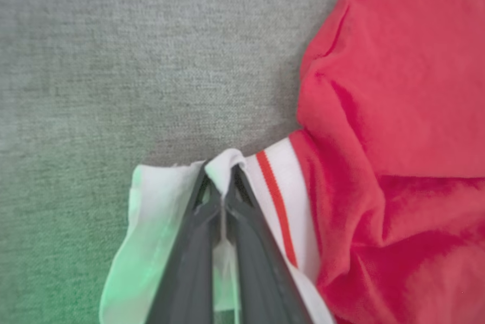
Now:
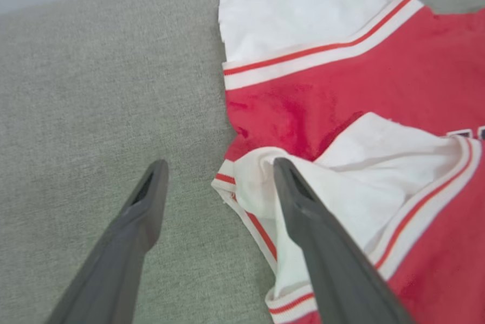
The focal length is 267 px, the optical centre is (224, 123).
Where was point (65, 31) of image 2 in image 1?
out of view
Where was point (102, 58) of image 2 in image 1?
out of view
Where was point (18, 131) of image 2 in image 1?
out of view
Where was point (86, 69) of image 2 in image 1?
out of view
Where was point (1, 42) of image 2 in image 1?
out of view
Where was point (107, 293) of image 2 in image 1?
on the gripper
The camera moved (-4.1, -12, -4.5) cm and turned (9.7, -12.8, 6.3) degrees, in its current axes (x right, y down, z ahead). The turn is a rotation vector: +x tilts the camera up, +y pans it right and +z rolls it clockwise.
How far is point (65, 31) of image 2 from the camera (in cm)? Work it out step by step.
Match in image 1: out of view, so can't triangulate
Depth ≈ 21.6 cm
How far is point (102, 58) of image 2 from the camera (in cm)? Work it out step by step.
Match in image 1: out of view, so can't triangulate
Depth ≈ 20.5 cm
